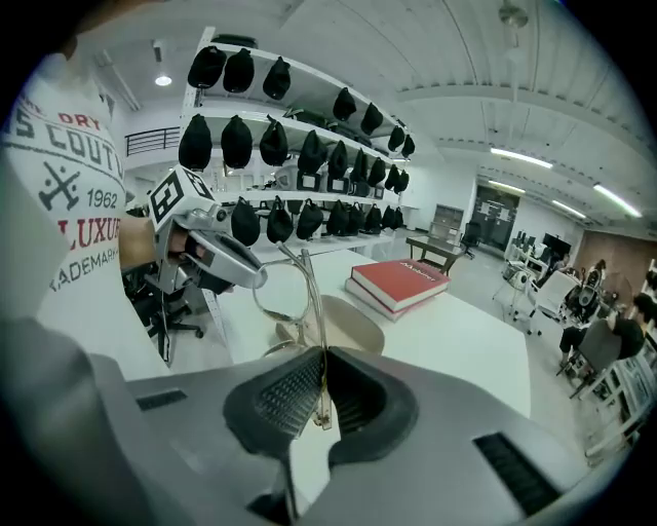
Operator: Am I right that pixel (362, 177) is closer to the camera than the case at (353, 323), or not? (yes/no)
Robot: no
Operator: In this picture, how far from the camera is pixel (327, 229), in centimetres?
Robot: approximately 116.0 centimetres
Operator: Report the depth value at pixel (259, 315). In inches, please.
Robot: approximately 12.6 inches
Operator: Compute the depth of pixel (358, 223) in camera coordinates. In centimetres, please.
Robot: approximately 123.3 centimetres
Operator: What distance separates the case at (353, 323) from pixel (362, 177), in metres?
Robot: approximately 1.189 metres
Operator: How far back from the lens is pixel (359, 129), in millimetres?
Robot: approximately 1159 millimetres
